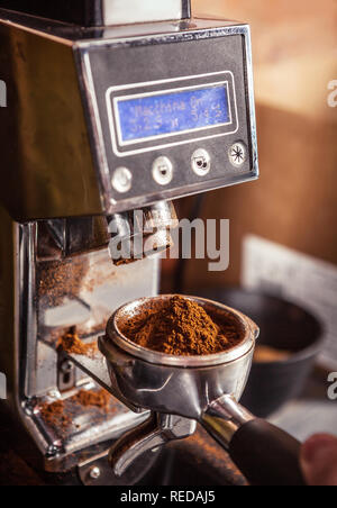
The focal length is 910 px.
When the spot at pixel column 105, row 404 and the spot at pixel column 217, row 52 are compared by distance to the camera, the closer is the spot at pixel column 217, row 52.
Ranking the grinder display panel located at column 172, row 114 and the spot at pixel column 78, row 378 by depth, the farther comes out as the spot at pixel column 78, row 378.
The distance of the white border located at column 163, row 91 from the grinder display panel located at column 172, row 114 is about 1.4 centimeters.
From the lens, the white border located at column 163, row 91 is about 52.5 centimeters away.
